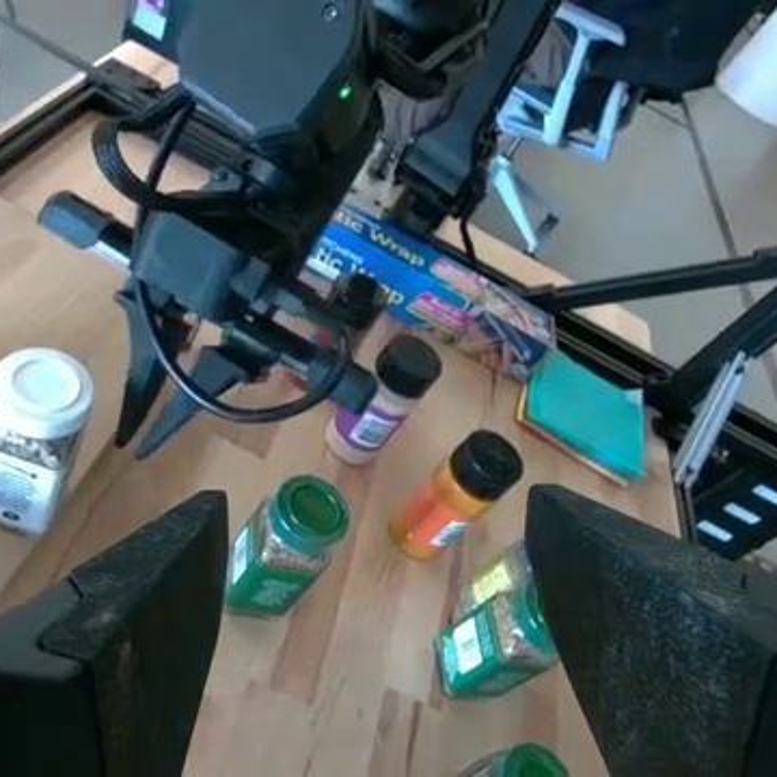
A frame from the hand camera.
**Question:** With the photo rotated by one half turn, is the green-lidded jar at (298,521) to the left or right of the white-capped seasoning jar at (39,378)?
**Answer:** left

**Question:** If a tool sweeps the green-lidded jar at (298,521) rightward in the camera image, does the green-lidded jar at (298,521) get closer to the white-capped seasoning jar at (39,378)?
**Answer:** no

